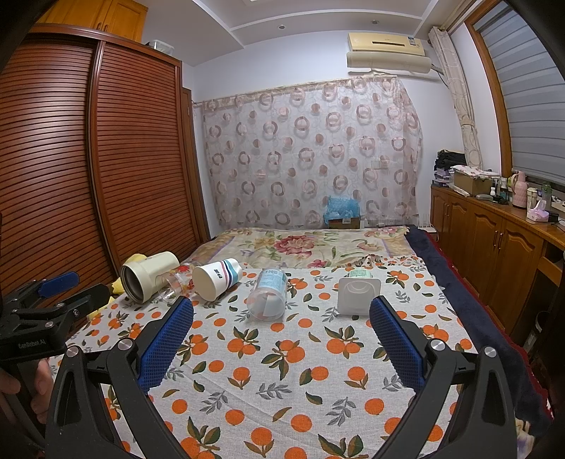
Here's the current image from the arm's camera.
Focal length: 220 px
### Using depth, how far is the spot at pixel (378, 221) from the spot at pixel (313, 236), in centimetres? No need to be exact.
The distance is about 97 centimetres.

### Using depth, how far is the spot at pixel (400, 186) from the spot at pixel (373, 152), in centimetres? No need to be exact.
The distance is about 43 centimetres.

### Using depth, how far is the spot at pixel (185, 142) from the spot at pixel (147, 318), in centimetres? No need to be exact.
The distance is about 135 centimetres.

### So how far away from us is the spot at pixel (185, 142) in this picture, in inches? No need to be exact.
52 inches or so.

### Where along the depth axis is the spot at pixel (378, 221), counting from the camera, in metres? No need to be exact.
About 2.03 metres from the camera.

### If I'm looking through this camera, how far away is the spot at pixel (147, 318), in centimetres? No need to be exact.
33 centimetres from the camera.

